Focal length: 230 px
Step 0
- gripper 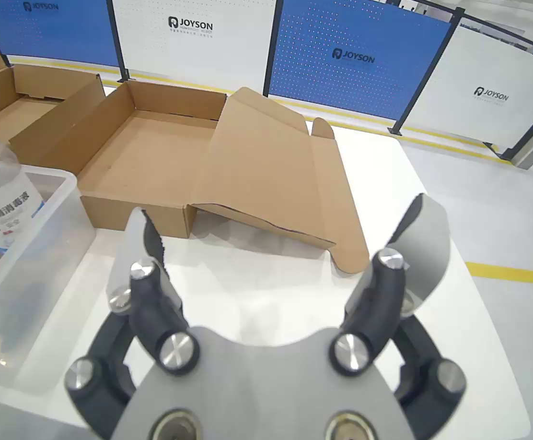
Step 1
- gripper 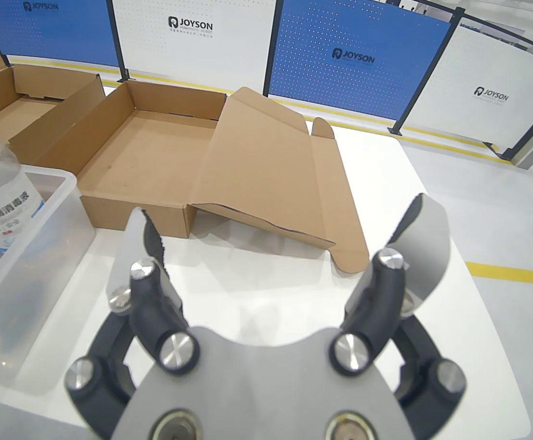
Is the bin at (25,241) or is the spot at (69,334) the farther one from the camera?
the spot at (69,334)

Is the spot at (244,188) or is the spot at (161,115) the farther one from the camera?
the spot at (161,115)

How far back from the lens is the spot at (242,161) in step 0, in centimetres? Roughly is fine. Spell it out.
thirty-five centimetres

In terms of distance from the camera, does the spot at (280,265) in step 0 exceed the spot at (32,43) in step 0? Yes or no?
no

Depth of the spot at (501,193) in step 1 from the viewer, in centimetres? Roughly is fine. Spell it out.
one hundred ninety-one centimetres

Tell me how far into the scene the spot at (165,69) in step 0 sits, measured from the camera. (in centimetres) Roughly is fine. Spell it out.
two hundred seventeen centimetres

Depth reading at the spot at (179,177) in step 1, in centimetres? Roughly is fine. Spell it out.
thirty-eight centimetres

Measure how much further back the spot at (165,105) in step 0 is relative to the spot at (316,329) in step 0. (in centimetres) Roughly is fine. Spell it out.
twenty-one centimetres

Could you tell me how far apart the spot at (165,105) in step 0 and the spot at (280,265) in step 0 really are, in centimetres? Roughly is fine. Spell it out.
forty-three centimetres

